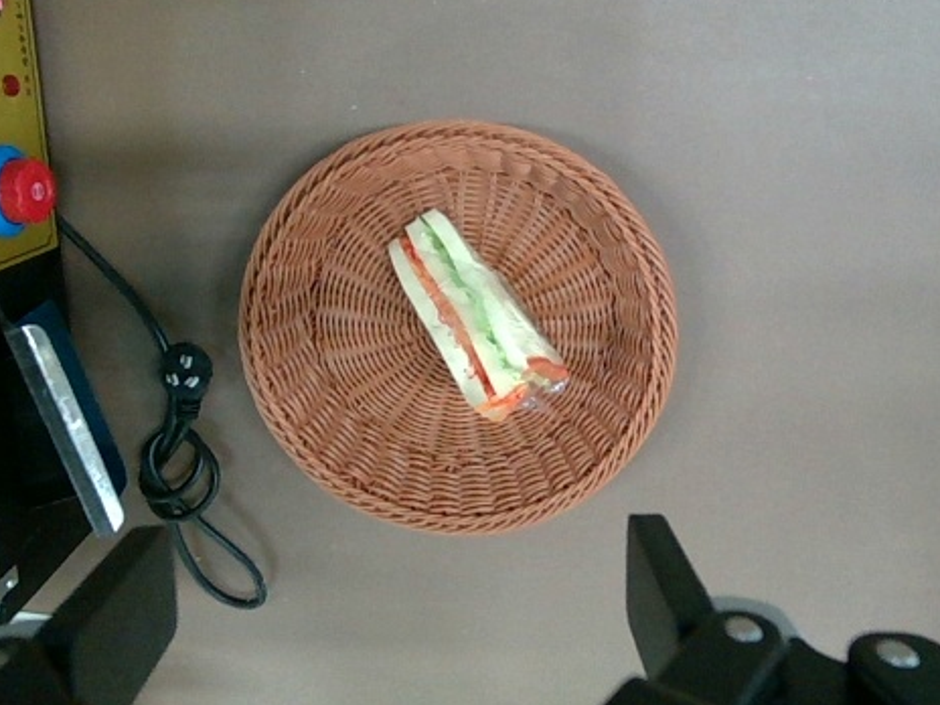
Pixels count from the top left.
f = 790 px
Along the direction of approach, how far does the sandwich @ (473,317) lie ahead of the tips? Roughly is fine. about 31 centimeters
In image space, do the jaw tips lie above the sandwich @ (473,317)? no
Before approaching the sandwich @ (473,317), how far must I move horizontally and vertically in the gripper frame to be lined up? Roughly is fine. 1 centimeter to the left; 4 centimeters down
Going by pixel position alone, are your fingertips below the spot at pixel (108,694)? no
